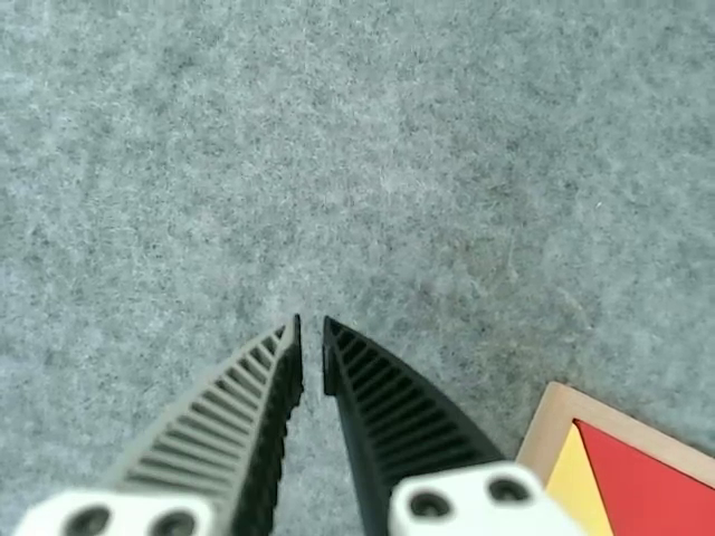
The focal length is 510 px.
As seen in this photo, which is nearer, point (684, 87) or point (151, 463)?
point (151, 463)

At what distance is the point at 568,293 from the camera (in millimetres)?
192

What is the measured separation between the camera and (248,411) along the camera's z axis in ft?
0.320

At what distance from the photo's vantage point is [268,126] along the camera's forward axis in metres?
0.183

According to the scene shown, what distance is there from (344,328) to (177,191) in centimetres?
8.4

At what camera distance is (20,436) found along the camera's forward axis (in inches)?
6.37

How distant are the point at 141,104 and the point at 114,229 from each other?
0.147 ft

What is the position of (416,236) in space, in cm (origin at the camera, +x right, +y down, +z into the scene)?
(2.4, -1.0, 18.5)

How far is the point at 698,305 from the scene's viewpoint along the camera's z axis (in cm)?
19.5

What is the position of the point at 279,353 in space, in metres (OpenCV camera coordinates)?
(-0.016, 0.021, 0.118)

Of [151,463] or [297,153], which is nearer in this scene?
[151,463]

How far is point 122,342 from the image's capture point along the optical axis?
168 millimetres

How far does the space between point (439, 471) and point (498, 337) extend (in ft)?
0.371

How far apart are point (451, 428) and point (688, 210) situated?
0.542ft

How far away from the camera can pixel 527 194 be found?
19.4 centimetres

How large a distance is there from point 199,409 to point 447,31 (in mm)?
166

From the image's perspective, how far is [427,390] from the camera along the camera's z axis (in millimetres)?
101

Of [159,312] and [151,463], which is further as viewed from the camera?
[159,312]

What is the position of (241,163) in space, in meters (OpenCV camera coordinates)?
(-0.038, -0.036, 0.180)

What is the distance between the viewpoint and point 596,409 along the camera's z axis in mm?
184

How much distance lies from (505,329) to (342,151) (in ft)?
0.291
